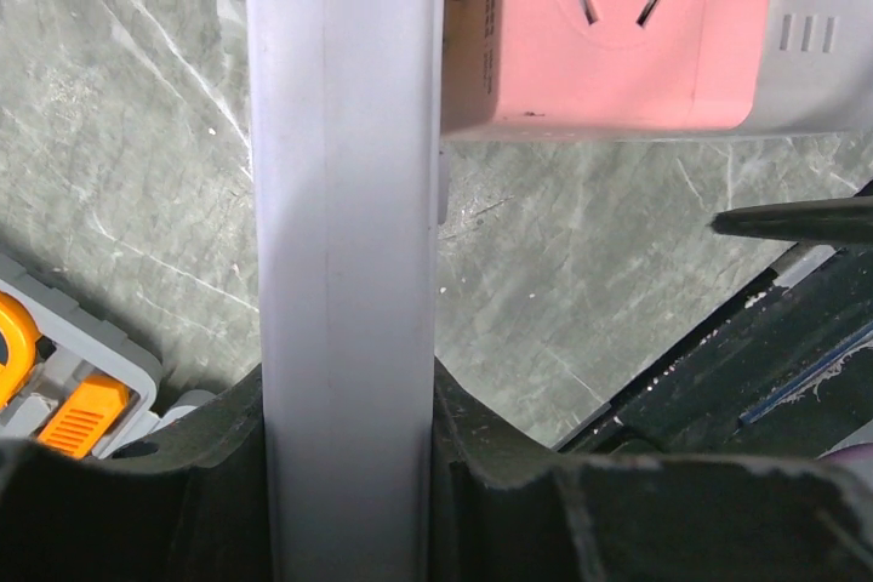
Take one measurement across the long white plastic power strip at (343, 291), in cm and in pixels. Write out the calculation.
Actual size ~ 2.9 cm
Opposite edges: (260, 291), (435, 291)
Apparent size = 435 - 260 = 175 px
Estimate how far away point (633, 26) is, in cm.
10.2
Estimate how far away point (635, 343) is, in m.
0.273
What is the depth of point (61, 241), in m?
0.238
